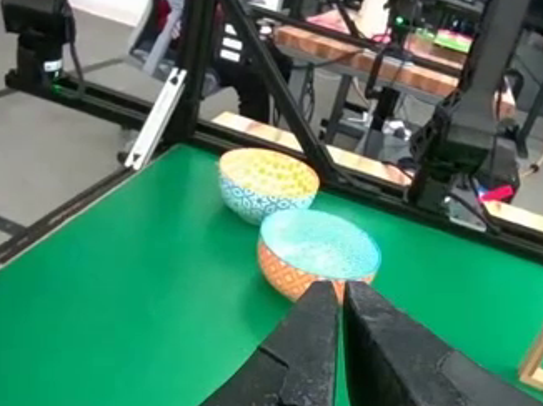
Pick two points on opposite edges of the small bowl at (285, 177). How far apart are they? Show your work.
Actual size ≈ 12.0 cm
Opposite edges: (220, 186), (318, 186)
Size in the image = 318 − 220 = 98 px
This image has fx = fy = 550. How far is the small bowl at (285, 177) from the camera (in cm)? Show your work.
Distance from the camera = focal length × actual size / size in the image = 550 × 12.0 / 98 = 67.3 cm
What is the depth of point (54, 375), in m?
0.381
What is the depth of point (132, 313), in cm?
45.6
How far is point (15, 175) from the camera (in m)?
2.242
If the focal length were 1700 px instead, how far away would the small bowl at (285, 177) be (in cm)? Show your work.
Distance from the camera = focal length × actual size / size in the image = 1700 × 12.0 / 98 = 208.2 cm
